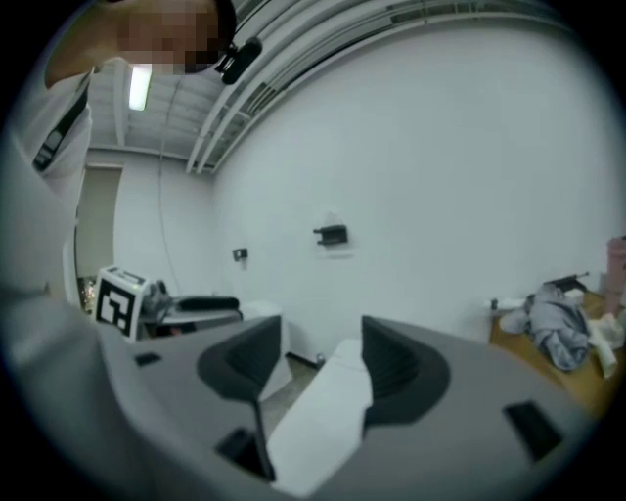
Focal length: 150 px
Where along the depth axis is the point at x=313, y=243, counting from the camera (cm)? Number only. 96.7
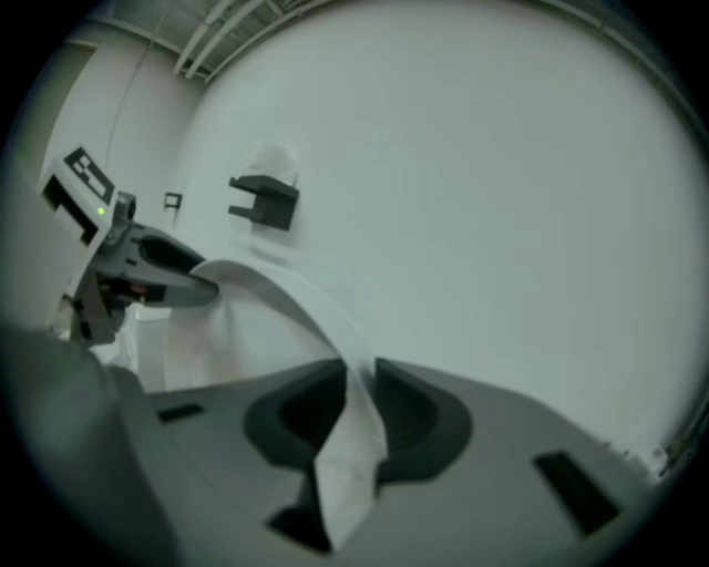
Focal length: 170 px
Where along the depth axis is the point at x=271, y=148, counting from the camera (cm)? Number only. 30.0
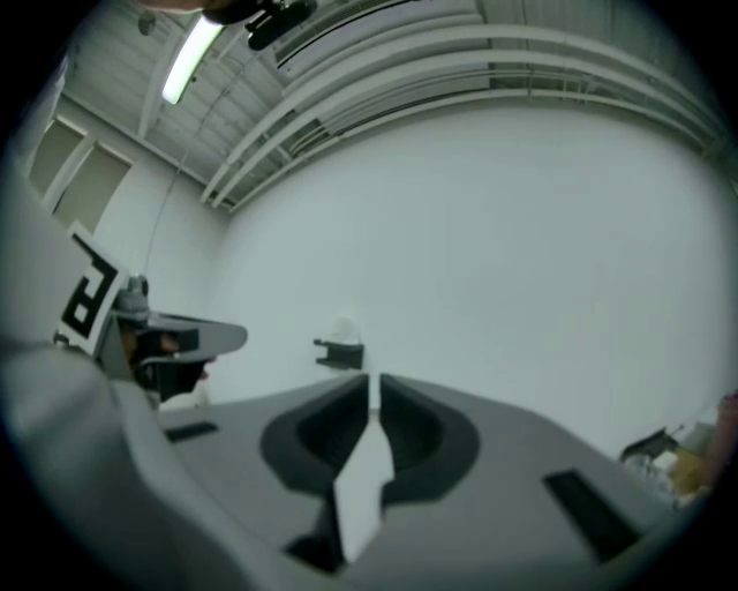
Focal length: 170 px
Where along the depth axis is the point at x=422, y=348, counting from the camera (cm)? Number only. 53.6
